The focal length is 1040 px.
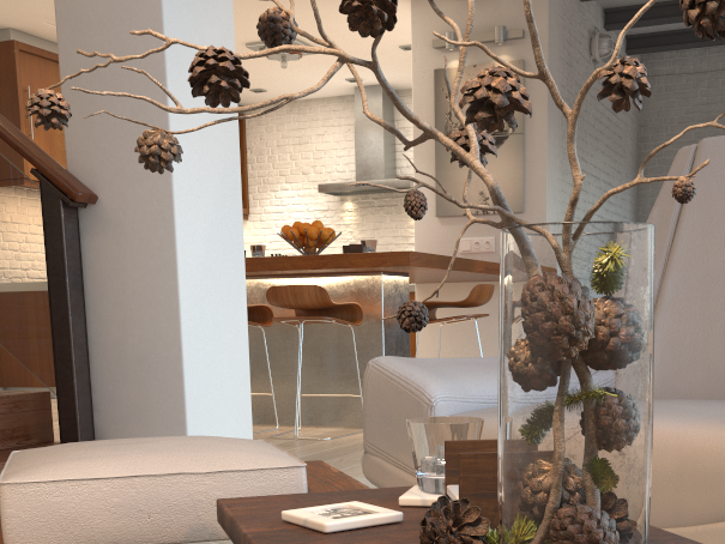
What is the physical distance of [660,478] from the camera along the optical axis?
161 centimetres

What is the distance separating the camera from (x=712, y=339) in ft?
7.48

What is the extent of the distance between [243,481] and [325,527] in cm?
41

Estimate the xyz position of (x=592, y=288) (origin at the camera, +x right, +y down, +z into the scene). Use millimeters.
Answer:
(164, 11, 754)

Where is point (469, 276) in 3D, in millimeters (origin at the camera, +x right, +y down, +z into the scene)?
(659, 28, 6592)

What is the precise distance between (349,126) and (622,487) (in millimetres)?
10585

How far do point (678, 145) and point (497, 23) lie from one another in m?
3.44

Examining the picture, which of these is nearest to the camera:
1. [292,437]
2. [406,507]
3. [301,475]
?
[406,507]

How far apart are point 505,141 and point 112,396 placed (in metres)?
4.41

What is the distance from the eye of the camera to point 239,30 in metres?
8.83

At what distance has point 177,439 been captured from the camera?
159cm

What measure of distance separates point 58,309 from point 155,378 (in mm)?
420

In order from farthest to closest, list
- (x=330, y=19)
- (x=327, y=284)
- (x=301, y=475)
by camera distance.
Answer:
(x=330, y=19), (x=327, y=284), (x=301, y=475)

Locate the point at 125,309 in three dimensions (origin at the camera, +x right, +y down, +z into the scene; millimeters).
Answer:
(-847, 140, 3855)

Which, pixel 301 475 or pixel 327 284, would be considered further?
pixel 327 284

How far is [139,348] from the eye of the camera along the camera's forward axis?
3.83m

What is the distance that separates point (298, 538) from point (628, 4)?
339 inches

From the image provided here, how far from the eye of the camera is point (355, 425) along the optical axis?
5.77 metres

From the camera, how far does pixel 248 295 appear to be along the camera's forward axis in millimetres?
6070

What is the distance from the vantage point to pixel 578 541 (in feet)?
2.45

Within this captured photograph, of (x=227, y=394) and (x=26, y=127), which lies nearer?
(x=227, y=394)

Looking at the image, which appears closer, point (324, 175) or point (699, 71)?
point (699, 71)

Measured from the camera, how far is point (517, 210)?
24.8 feet
